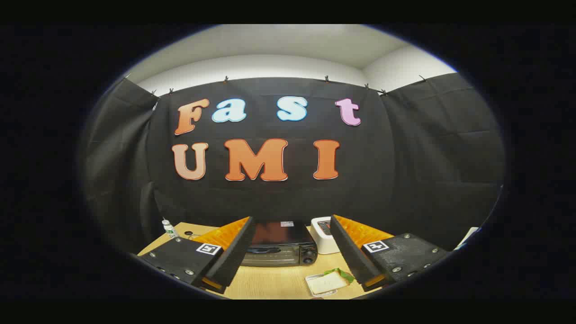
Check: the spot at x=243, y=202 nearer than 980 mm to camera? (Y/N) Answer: Y.
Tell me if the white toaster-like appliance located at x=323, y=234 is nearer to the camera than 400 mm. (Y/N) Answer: N.
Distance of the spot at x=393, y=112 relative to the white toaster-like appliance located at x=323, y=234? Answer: Approximately 1071 mm.
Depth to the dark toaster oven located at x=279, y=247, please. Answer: About 399 mm from the camera.
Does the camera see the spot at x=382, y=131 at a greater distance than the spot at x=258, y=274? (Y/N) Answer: Y.
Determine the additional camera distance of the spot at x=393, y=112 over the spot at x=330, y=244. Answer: 371 mm more distance.
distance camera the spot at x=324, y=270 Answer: 405 mm, roughly.
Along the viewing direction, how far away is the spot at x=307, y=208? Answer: Looks like 820 mm.
